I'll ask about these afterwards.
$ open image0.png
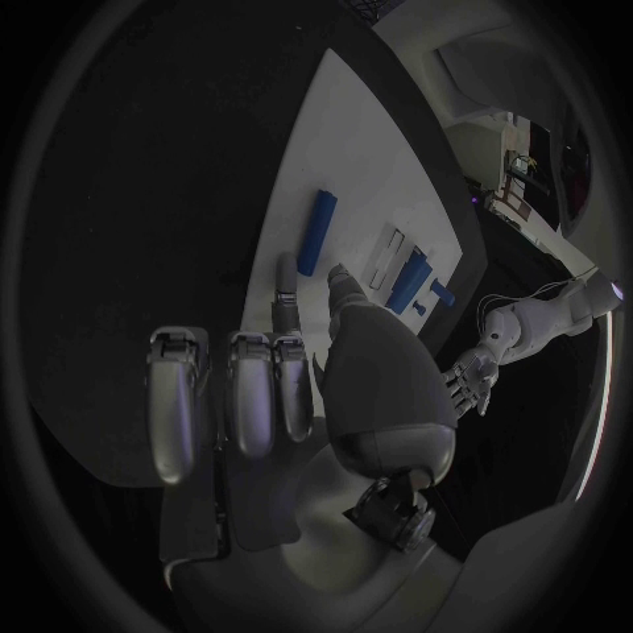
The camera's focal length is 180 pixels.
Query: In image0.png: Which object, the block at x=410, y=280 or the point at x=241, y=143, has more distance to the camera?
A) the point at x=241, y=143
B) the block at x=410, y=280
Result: B)
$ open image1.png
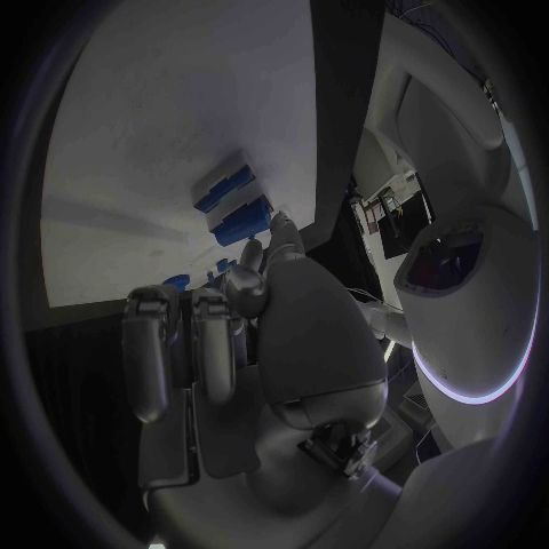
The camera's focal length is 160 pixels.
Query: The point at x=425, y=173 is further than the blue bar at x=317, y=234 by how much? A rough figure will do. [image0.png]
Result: 3 cm.
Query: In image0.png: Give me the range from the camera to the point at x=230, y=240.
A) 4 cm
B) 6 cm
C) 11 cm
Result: C)
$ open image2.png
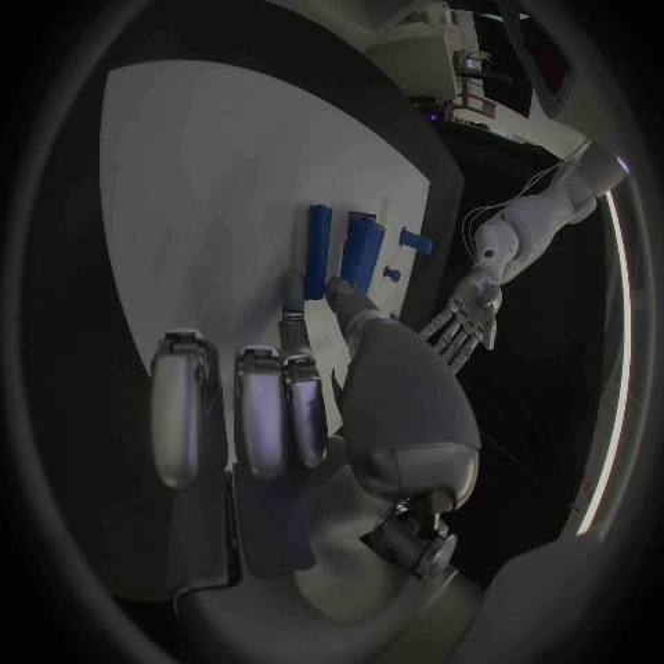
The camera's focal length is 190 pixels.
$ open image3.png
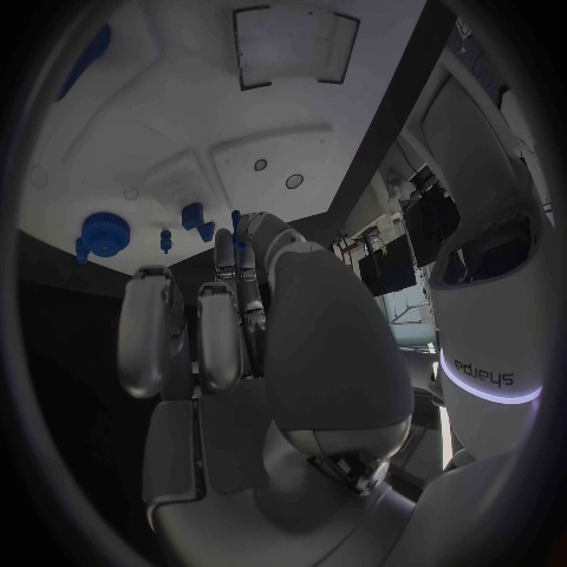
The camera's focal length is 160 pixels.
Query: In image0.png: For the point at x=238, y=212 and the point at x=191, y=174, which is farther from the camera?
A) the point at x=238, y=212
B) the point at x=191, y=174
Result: A)
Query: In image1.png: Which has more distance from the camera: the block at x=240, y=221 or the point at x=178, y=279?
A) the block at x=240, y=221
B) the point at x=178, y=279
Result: B)
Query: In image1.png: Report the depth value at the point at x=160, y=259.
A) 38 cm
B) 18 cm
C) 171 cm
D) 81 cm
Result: B)
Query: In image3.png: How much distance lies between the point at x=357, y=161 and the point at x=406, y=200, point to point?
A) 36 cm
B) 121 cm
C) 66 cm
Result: B)
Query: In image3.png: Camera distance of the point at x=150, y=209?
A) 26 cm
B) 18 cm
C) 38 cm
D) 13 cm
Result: D)
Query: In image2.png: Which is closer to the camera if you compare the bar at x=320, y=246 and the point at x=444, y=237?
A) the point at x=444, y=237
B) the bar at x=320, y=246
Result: B)
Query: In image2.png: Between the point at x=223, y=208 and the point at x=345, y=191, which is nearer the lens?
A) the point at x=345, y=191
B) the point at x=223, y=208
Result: B)
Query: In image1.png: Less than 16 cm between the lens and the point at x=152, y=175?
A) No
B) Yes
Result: B)
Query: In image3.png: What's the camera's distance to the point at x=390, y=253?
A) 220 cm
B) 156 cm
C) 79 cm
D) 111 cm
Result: D)
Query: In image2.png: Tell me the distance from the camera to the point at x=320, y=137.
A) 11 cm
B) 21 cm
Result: A)
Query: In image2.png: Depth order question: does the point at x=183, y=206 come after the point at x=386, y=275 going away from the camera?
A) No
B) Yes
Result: A)
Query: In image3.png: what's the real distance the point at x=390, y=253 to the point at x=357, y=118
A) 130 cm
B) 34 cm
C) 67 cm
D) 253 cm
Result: A)
